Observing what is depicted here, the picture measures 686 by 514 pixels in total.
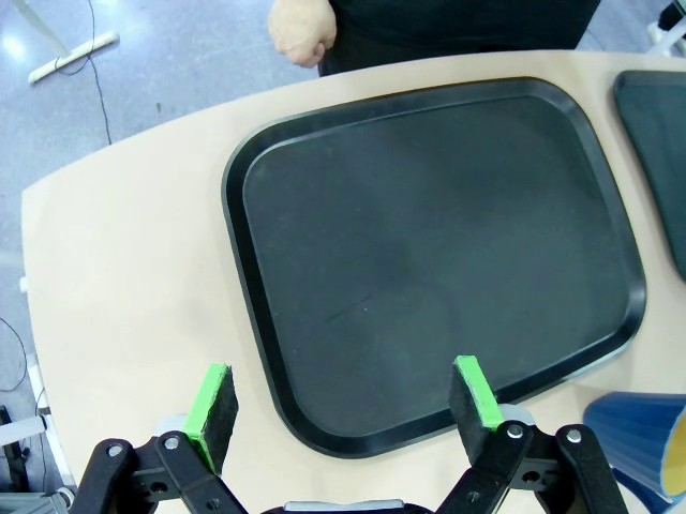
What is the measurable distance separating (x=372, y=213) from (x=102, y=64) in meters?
1.606

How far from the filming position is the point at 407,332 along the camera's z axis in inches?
11.11

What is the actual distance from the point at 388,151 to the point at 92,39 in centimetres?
176.7

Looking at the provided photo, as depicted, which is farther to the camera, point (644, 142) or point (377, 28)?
point (377, 28)

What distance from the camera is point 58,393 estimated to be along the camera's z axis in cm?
26.3

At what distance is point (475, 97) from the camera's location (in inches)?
12.34

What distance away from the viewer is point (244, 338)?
280 mm

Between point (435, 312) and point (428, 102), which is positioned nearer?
point (435, 312)

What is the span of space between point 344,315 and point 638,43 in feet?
7.407

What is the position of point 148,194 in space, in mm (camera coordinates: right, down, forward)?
(-161, -57, 293)

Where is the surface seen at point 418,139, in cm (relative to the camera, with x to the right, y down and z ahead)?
(6.3, -10.2, 30.6)

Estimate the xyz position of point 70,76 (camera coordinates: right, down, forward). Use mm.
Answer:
(-1176, -808, 1243)

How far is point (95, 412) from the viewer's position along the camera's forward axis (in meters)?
0.263

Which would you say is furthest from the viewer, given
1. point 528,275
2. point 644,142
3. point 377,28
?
point 377,28

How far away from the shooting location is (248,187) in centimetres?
29.4

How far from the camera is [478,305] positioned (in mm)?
287

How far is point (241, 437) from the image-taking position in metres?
0.268

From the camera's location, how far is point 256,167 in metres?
0.297

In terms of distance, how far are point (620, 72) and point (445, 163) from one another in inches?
11.59

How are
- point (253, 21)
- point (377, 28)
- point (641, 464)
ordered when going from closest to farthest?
point (641, 464), point (377, 28), point (253, 21)

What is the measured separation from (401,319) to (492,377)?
0.088 metres

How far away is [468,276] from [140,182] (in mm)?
280
